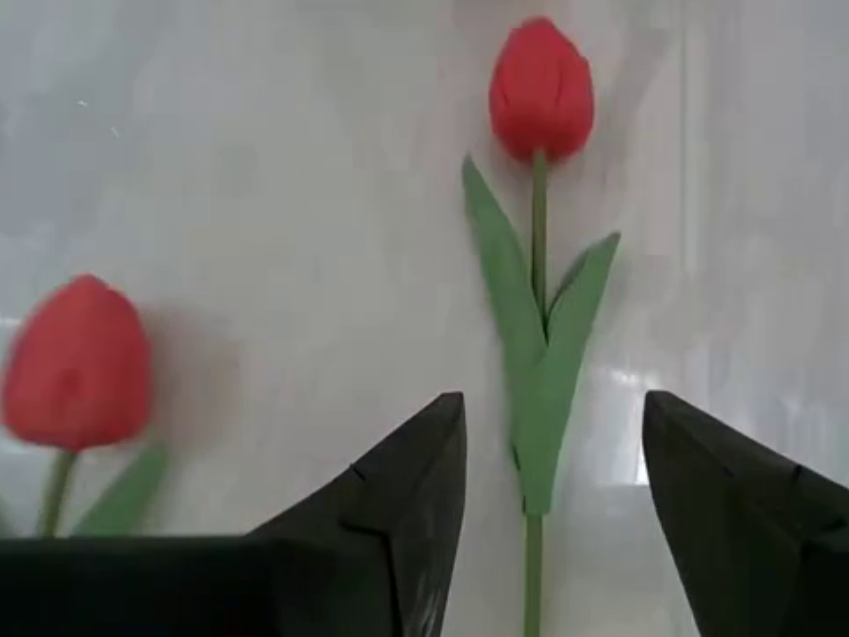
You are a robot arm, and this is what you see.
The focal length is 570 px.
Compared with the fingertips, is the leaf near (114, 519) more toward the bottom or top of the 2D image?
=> The leaf near (114, 519) is closer to the bottom edge than the fingertips.
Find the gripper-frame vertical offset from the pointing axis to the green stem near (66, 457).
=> The gripper's vertical error to the green stem near (66, 457), expressed in its own frame, is 1.4 in down.
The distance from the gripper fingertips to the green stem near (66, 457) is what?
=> 5.7 in, roughly.
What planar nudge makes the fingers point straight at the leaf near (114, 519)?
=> 4.7 in left and 2.1 in down to line up with the leaf near (114, 519).
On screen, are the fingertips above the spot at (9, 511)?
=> Yes.
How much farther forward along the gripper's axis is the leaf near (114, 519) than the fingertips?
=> 1.3 in in the pointing direction.
